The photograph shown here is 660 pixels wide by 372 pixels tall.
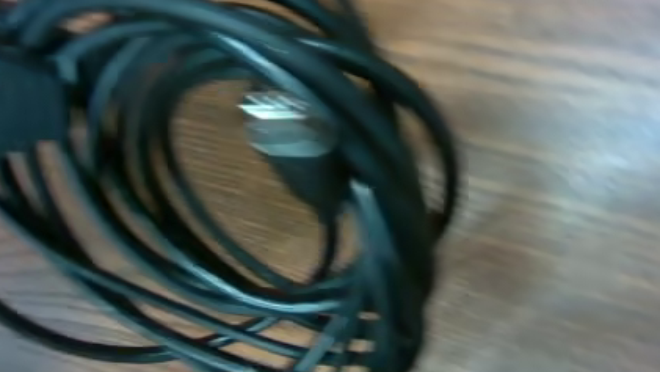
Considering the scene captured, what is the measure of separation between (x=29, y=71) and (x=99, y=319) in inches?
9.89

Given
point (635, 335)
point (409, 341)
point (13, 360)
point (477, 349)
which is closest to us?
point (409, 341)

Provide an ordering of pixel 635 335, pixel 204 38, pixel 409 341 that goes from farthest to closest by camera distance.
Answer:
pixel 635 335 → pixel 409 341 → pixel 204 38

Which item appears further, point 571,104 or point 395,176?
point 571,104

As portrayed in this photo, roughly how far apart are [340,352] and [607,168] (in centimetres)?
12.8

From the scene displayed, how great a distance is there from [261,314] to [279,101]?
0.05 meters

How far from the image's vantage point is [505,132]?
0.20 metres

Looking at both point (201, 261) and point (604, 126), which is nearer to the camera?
point (201, 261)

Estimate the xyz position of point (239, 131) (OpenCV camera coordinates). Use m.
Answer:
(-0.046, -0.028, 0.266)

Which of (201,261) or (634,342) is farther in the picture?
(634,342)

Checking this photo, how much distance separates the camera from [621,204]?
0.18 m

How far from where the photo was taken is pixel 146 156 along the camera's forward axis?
118 millimetres

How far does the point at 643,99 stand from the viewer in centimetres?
17.7

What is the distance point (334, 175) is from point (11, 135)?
64 millimetres

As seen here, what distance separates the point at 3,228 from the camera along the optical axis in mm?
364

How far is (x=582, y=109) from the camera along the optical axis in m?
0.19

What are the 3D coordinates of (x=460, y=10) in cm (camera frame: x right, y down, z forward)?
(5.4, -7.3, 21.2)

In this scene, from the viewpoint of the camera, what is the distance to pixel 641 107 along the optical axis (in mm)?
177

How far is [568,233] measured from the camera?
0.19m

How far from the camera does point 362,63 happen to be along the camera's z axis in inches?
3.89

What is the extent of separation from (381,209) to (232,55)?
40 millimetres

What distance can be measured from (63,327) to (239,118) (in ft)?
0.61

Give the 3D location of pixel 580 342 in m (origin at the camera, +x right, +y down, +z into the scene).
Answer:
(0.094, 0.059, 0.182)
